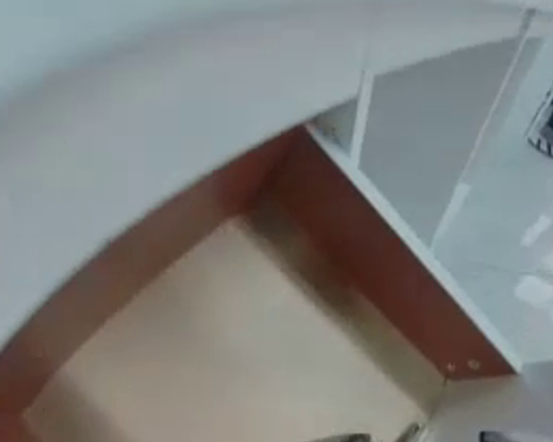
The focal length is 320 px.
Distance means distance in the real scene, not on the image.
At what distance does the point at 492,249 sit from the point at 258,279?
3.142 feet

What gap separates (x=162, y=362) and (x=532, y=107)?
1.544 metres

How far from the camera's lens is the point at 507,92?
71.9cm

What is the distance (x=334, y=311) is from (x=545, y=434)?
20.2 centimetres

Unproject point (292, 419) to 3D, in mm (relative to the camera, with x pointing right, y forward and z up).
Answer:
(2, 239, -160)

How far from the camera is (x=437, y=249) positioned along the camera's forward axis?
36.61 inches

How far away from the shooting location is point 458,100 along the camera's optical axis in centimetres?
61.3

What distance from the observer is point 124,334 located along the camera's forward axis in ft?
0.790

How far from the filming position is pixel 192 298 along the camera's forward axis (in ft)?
0.862

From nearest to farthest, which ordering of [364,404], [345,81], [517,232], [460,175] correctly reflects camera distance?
[345,81], [364,404], [460,175], [517,232]

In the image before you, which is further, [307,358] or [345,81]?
[307,358]

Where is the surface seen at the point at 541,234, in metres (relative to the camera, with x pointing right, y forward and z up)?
(0.969, 0.919, -0.021)

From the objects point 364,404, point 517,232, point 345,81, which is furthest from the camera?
point 517,232

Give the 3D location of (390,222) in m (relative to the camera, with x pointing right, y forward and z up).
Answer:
(0.080, 0.222, 0.001)

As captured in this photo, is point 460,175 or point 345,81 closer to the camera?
point 345,81

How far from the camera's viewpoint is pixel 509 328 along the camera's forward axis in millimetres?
710

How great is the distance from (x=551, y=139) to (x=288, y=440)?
67.56 inches

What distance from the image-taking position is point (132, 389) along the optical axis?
22.8 centimetres

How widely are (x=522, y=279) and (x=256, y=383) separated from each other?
3.205ft

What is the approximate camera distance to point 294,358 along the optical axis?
260 millimetres

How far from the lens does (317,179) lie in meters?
0.252

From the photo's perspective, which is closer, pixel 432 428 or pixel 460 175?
pixel 432 428

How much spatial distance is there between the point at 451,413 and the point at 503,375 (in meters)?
0.064
